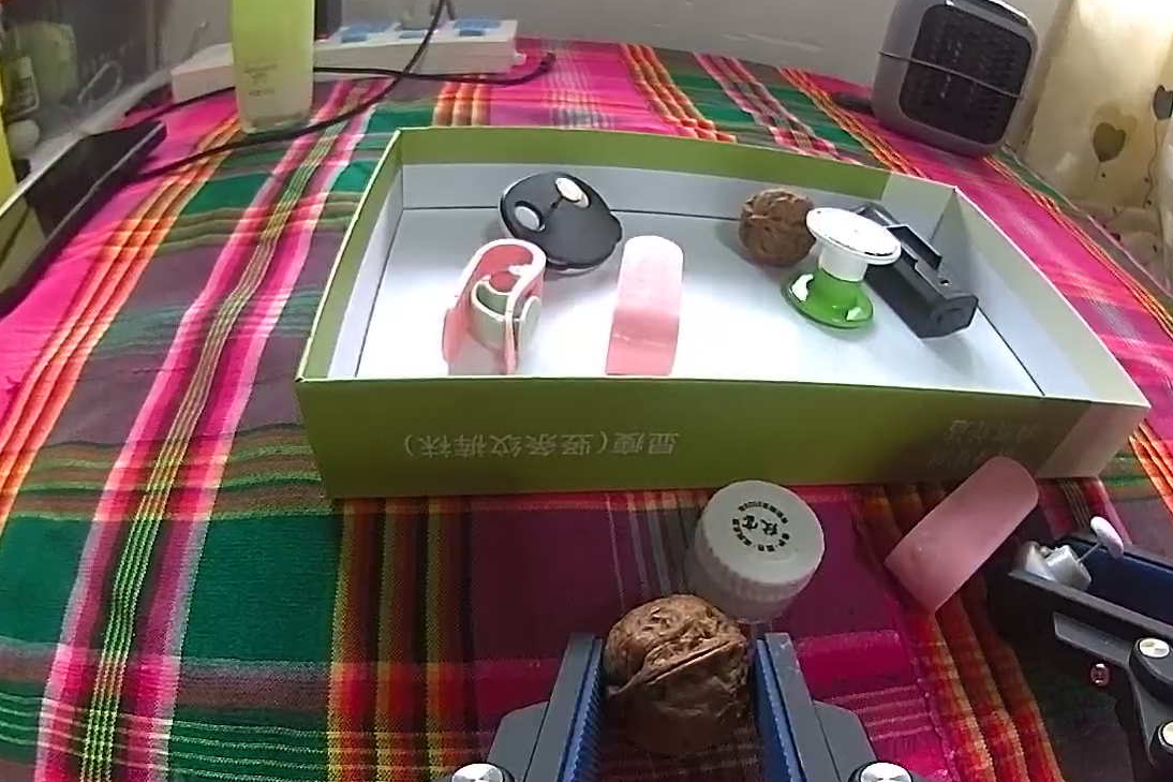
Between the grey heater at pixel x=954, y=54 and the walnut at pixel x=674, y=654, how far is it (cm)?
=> 47.5 centimetres
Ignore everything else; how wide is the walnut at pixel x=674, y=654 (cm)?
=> 2.5 centimetres
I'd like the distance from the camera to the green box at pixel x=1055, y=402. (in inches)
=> 6.3 inches
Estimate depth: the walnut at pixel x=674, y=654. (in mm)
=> 107 millimetres
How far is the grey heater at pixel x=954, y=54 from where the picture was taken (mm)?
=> 372 millimetres
